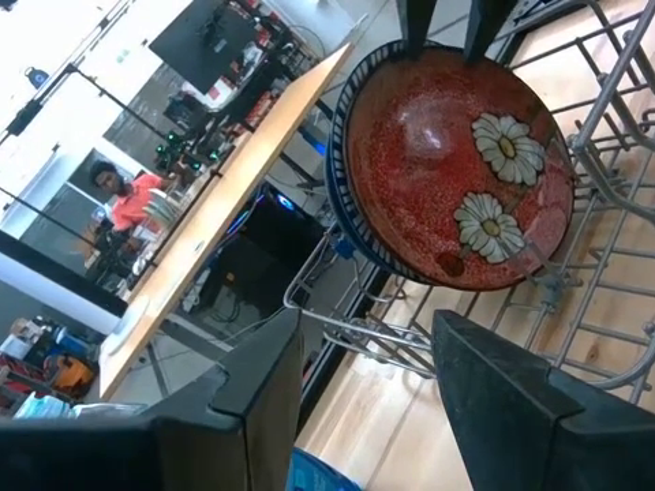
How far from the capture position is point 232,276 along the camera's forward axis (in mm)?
2328

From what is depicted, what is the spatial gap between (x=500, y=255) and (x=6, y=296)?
524.6cm

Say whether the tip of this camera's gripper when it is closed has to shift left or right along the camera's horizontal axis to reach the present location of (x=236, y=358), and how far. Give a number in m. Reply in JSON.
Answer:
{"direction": "left", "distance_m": 0.026}

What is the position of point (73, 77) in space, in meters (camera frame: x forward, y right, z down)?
(2.840, -1.642, -1.086)

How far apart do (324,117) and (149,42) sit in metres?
1.285

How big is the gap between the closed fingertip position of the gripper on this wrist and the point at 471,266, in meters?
0.264

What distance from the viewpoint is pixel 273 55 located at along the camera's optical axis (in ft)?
9.076

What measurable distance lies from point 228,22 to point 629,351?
9.791ft

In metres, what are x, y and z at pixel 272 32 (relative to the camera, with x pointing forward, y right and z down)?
(2.748, -0.344, -1.326)

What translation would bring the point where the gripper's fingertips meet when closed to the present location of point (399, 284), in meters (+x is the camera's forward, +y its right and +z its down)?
(0.413, 0.074, 0.026)

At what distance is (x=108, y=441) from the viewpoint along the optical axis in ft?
0.116

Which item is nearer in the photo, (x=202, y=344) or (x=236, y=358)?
(x=236, y=358)

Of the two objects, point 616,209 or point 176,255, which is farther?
point 176,255

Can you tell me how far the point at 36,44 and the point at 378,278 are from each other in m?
3.193

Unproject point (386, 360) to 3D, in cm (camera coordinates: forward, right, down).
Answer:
(38.3, 5.1, 10.0)

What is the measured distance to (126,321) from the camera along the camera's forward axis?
2044mm

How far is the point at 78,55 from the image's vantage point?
284.5 centimetres

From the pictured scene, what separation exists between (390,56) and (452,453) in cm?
32.3

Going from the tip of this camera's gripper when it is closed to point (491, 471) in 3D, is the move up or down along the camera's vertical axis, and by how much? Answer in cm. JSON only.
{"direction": "down", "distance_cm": 1.9}

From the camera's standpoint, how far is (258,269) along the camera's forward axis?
245.3 centimetres

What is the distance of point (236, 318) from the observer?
236.8cm

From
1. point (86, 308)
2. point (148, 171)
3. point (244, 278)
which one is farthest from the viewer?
point (148, 171)

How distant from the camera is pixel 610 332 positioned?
12.05 inches

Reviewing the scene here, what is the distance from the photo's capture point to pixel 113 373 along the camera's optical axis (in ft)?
5.475

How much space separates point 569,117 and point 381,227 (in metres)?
0.290

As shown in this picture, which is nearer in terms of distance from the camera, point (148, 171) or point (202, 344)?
point (202, 344)

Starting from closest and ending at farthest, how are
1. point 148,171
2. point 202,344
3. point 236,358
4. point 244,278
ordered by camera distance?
point 236,358, point 202,344, point 244,278, point 148,171
